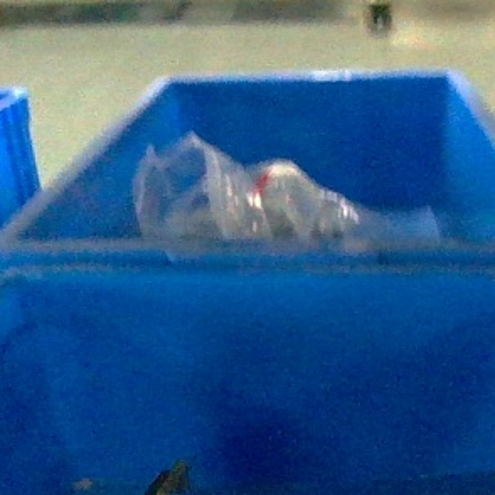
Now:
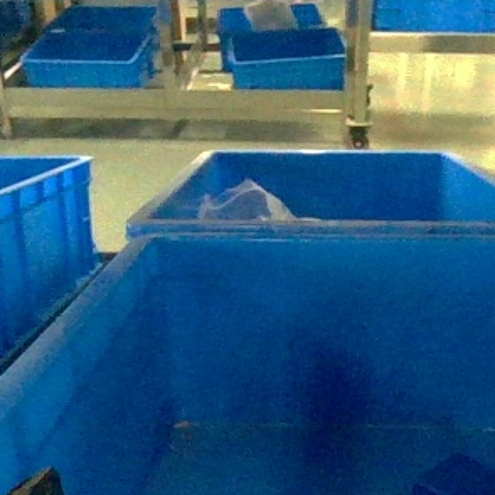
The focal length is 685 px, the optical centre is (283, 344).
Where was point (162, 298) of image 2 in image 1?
[30, 353]
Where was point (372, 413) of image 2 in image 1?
[310, 476]
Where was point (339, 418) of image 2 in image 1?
[269, 481]
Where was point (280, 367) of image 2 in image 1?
[190, 427]
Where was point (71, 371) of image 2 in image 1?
out of view
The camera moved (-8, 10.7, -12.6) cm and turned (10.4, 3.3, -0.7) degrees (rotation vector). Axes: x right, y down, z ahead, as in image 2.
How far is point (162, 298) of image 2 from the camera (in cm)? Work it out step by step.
Same point in image 1: (30, 353)
Lens distortion: small
Corrected for the turn = (30, 353) rotated by (-10.4, -3.3, 0.7) degrees = (-22, 477)
Disparity in x = -22 - 162 = -184 px
Pixels from centre = -22 - 283 = -305 px
Depth = (focal length * move right - pixels from centre * move ahead) / disparity = (685 * (-8) - (-305) * (-12.6)) / (-184) = (-5480 - 3843) / (-184) = -9323 / (-184) = 50.7 cm
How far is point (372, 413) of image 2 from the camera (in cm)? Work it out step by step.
Same point in image 1: (310, 476)
Lens distortion: small
Corrected for the turn = (310, 476) rotated by (-10.4, -3.3, 0.7) degrees = (268, 611)
Disparity in y = 611 - 413 = 198 px
Pixels from centre = 611 - 344 = 267 px
Depth = (focal length * move down - pixels from centre * move ahead) / disparity = (685 * 10.7 - 267 * (-12.6)) / 198 = (7329.5 - (-3364.2)) / 198 = 10693.7 / 198 = 54.0 cm
